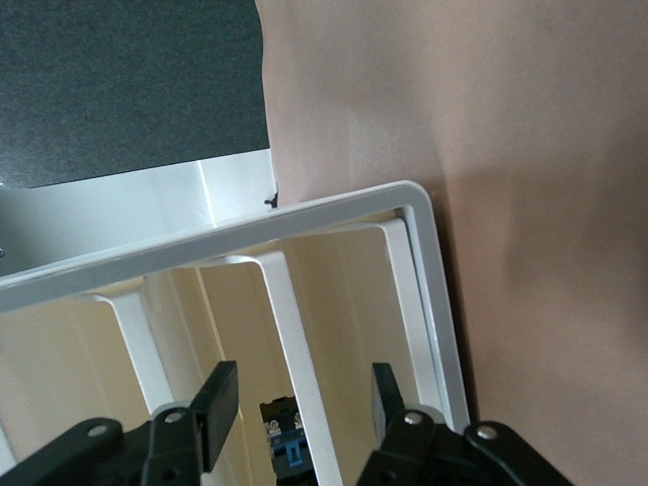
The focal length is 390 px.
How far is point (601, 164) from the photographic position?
4.78 inches

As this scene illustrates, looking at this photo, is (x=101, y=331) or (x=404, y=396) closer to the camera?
(x=101, y=331)

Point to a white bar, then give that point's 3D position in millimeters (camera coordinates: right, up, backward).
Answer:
(289, 334), at (-18, -42, -187)

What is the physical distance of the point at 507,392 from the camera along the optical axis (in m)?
0.192

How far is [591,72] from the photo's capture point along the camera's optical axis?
11.8 cm

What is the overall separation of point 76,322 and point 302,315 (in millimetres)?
121

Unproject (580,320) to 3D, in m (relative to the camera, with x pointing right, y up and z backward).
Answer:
(0.092, -0.027, -0.142)

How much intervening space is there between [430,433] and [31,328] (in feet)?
0.611

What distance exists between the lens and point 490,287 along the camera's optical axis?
187 mm

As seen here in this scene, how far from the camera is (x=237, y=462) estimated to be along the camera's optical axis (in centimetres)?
29.0

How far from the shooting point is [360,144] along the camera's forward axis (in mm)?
295

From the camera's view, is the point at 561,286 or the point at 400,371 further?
the point at 400,371

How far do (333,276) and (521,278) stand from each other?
0.425 feet

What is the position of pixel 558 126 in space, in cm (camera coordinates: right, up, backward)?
(7.9, 4.1, -13.3)

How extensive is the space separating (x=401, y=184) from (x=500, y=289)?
2.71 inches

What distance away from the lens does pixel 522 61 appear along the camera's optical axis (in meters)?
0.141

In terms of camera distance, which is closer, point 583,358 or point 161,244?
point 583,358

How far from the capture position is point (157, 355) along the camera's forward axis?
6.92 inches
